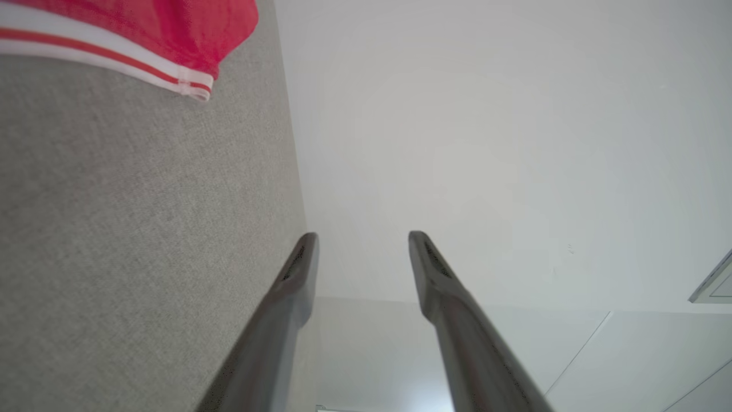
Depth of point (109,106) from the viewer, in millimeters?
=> About 125 millimeters
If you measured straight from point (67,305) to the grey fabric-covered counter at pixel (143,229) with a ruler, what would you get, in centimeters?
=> About 4.6 centimeters
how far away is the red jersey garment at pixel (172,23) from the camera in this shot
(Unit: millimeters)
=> About 138 millimeters
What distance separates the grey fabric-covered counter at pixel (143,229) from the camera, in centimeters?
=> About 14.7 centimeters
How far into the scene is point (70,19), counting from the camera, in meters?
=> About 0.105 meters
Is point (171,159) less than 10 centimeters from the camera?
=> No
